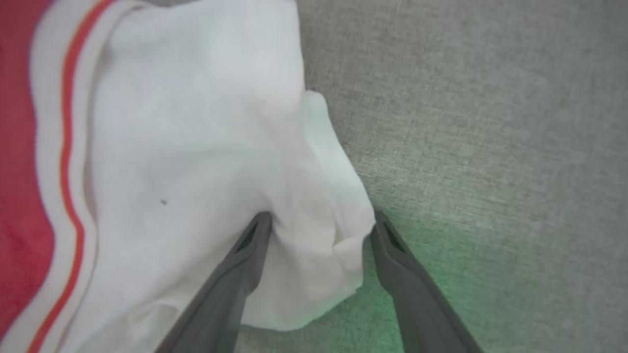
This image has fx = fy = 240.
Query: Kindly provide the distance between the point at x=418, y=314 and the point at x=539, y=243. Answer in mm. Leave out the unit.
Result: 68
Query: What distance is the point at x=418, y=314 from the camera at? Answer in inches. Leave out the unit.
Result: 2.5
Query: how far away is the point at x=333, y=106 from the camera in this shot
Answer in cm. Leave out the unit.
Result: 9.2
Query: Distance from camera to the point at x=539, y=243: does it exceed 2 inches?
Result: Yes.
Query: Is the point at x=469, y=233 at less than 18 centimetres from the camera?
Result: Yes.
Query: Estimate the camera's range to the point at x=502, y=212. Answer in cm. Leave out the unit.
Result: 9.2
